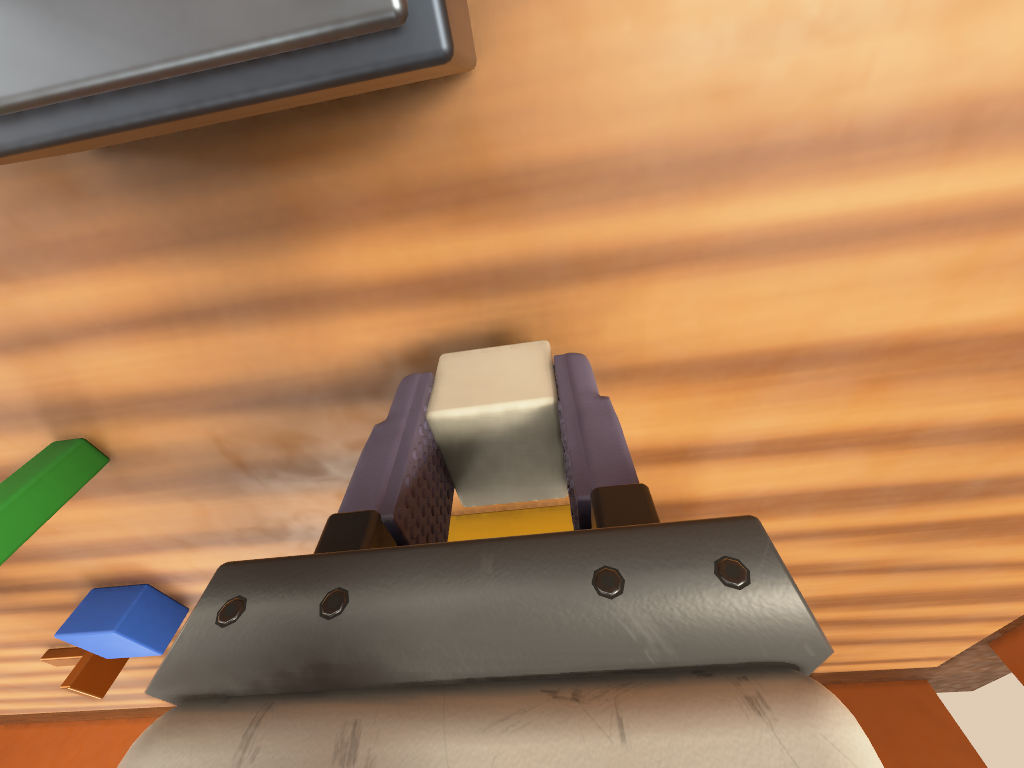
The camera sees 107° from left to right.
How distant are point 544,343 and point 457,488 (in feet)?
0.184

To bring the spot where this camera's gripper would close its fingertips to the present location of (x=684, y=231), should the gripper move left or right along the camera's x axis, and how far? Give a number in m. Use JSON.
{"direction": "right", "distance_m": 0.062}

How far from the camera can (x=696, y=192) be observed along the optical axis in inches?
4.78

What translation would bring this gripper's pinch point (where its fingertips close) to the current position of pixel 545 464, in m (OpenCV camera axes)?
(0.014, 0.017, -0.012)

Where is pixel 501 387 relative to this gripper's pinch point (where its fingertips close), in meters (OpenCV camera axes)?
(0.000, -0.007, -0.020)

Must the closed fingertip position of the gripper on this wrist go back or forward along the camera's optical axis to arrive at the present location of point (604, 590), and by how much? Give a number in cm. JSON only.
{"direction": "back", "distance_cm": 7.5}

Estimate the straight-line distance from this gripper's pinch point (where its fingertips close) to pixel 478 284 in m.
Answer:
0.046

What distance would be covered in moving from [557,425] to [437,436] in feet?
0.115

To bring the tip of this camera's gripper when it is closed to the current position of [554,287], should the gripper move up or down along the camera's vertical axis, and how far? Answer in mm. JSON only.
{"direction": "up", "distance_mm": 43}

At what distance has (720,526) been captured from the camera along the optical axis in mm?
61

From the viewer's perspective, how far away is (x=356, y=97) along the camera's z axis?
10.6 centimetres

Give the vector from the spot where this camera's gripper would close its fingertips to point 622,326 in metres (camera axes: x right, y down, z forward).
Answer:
(0.047, -0.031, 0.020)

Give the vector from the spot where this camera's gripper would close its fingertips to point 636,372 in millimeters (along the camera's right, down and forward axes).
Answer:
(57, -13, 35)

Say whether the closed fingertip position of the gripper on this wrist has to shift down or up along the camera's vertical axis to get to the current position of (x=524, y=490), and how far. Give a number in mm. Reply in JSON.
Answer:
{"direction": "down", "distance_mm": 28}

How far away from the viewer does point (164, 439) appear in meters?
0.190

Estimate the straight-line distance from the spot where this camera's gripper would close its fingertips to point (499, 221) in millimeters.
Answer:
62

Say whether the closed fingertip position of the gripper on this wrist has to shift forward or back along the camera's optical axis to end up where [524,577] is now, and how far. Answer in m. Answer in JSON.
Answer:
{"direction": "back", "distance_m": 0.072}

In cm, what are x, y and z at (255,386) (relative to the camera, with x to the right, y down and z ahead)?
(-11.4, 0.1, 17.0)

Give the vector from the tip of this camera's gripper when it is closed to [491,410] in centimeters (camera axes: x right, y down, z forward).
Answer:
(-0.2, -0.1, -2.6)

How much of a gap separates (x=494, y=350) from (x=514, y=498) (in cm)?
5.1
